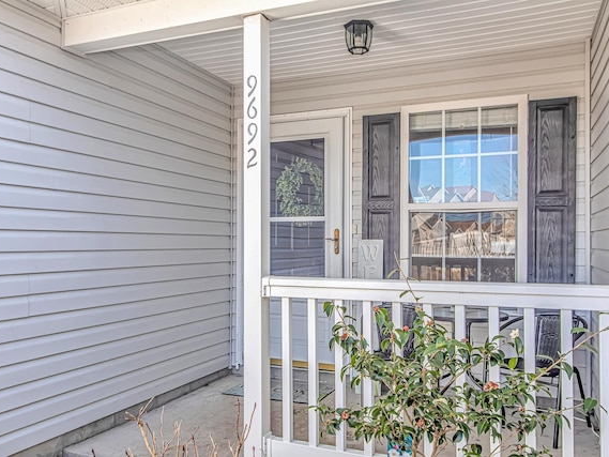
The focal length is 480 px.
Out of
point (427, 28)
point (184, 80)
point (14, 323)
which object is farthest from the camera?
point (184, 80)

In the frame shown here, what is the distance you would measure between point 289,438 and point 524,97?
109 inches

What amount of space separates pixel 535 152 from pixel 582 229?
2.02 feet

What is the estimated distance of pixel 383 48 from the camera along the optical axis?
3.48 m

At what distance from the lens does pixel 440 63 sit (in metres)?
3.66

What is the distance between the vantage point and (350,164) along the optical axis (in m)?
3.96

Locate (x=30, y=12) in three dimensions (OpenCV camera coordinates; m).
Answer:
(-1.51, -1.19, 2.66)

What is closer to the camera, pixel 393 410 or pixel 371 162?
pixel 393 410

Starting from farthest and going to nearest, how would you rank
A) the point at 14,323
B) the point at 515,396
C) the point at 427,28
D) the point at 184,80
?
the point at 184,80 → the point at 427,28 → the point at 14,323 → the point at 515,396

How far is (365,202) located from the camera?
3.86m

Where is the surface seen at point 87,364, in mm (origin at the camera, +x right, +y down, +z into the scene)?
(-1320, 826, 2943)

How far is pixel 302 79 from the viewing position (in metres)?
4.13

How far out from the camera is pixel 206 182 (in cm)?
403

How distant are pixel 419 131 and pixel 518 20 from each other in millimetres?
1016

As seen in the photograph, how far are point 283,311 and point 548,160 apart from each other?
7.23ft

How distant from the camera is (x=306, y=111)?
13.6ft

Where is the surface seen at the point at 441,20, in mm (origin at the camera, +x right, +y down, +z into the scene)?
(864, -1309, 3030)

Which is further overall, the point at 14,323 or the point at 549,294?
the point at 14,323

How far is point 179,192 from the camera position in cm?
372

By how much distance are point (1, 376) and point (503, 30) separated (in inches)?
141

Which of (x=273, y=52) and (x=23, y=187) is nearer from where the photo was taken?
(x=23, y=187)

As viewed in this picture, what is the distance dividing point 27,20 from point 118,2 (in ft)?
1.62

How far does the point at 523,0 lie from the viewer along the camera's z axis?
2774 mm
